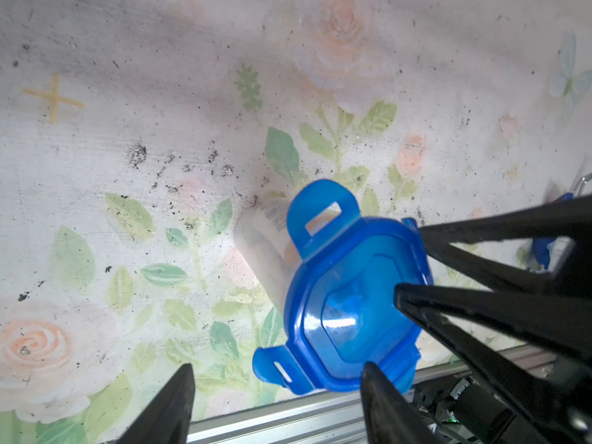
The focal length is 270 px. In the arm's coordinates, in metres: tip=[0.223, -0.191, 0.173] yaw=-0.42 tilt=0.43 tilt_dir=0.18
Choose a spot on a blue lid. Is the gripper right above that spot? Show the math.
Blue lid: at (345, 326)
Going straight down, the gripper lands at: (218, 247)
Error right in the image ≈ 0.044 m
Error up in the image ≈ -0.006 m
Image right, in the arm's axes = (cos(yaw), sin(yaw)) = (cos(-0.42), sin(-0.42)) = (0.913, -0.408)
Image up, in the arm's axes = (-sin(yaw), cos(yaw)) = (0.408, 0.913)
Move = error right * image right + error up * image up = 0.044 * (0.913, -0.408) + (-0.006) * (0.408, 0.913) = (0.038, -0.023) m
New position = tip + move = (0.223, -0.191) + (0.038, -0.023) = (0.261, -0.214) m
Distance to move = sqrt(0.038^2 + (-0.023)^2) = 0.044 m
Lined up (within 0.02 m)? 0.044 >= 0.02, so no
